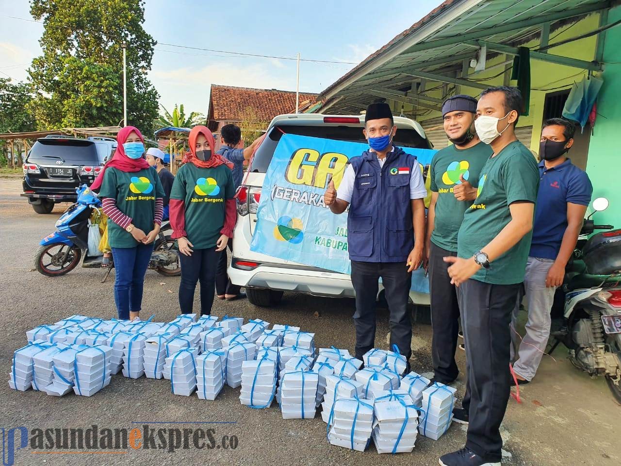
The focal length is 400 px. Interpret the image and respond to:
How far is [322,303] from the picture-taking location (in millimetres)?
4918

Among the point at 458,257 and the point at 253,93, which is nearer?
the point at 458,257

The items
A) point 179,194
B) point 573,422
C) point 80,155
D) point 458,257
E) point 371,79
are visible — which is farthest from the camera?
point 80,155

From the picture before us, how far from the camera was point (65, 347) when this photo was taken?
294cm

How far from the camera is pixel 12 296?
4789mm

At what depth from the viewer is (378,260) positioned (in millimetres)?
2973

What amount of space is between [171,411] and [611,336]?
10.7 feet

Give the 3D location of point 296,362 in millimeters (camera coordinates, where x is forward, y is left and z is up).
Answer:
(2896, 104, -939)

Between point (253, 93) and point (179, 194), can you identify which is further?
point (253, 93)

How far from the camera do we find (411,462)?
2279 millimetres

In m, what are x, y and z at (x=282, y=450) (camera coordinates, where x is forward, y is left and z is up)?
(2.35, 0.17, -1.28)

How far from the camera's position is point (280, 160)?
374 centimetres

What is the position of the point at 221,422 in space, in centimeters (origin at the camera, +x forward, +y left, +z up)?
(258, 58, -123)

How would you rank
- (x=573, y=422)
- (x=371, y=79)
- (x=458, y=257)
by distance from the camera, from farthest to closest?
(x=371, y=79) → (x=573, y=422) → (x=458, y=257)

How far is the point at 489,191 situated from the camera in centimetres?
207

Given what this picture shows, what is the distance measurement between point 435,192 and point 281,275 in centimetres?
154

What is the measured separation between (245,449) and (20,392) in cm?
175

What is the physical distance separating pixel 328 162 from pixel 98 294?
3399mm

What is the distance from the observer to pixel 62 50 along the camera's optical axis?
25922 millimetres

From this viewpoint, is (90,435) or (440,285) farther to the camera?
(440,285)

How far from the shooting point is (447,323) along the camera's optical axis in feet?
9.85

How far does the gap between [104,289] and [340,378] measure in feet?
12.6

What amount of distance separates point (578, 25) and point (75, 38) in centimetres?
2982
